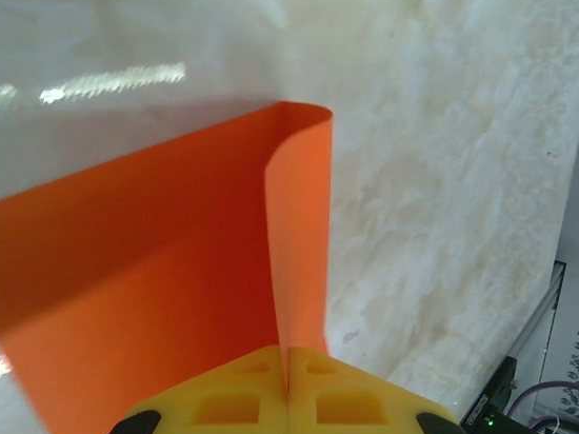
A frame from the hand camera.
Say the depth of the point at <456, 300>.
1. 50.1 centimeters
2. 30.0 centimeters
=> 2.
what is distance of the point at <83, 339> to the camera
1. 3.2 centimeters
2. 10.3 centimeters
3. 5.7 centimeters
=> 2.
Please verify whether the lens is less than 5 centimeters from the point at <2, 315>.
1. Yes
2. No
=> 2.
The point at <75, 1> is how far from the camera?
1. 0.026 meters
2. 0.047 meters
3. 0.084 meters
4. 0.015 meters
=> 3.
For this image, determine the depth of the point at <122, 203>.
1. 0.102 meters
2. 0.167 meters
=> 1.
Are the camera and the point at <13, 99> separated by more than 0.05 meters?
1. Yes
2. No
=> 1.
